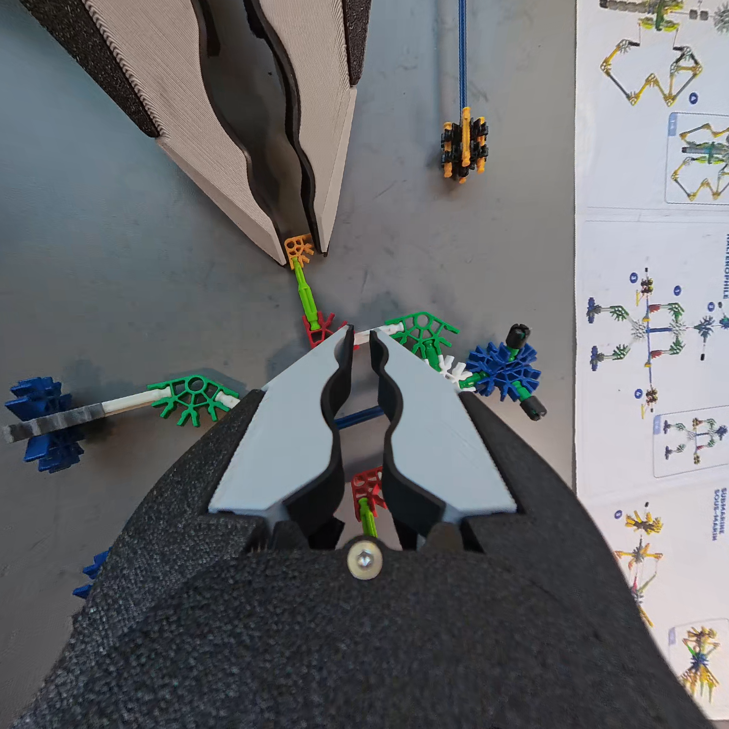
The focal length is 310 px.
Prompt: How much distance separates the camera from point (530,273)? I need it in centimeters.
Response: 18.4

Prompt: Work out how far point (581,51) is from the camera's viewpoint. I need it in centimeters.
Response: 17.8

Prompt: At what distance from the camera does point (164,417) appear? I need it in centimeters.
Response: 13.8

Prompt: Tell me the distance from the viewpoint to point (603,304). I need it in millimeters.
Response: 197

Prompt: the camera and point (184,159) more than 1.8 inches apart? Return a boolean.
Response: true

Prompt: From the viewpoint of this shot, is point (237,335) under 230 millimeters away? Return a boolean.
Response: true

